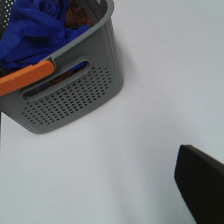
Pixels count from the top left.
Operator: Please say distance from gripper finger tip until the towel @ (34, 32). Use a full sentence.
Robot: The towel @ (34, 32) lies roughly 44.4 cm from the fingertips.
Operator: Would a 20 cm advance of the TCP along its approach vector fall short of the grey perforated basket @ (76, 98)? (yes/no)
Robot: Yes.
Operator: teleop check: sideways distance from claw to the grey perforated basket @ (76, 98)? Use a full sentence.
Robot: Measured sideways from the fingers, the position of the grey perforated basket @ (76, 98) is 1.0 cm to the left.
